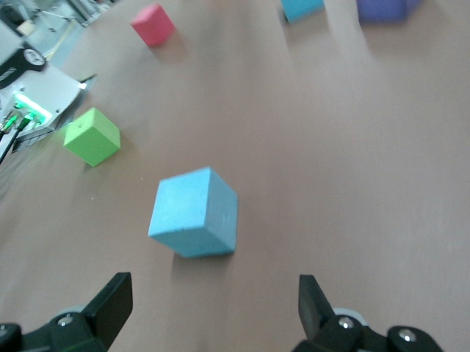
Prompt: How much more forward travel do the fingers need to be level with the block @ (193,221)?
1. 7.9 cm 2. 17.3 cm 3. 38.0 cm
Response: 1

Prompt: Find the gripper displacement, left-right and up-down in the camera view, that aligns it with the block @ (193,221).
1. left by 2.5 cm / up by 1.3 cm 2. right by 2.5 cm / up by 1.3 cm
Response: 1

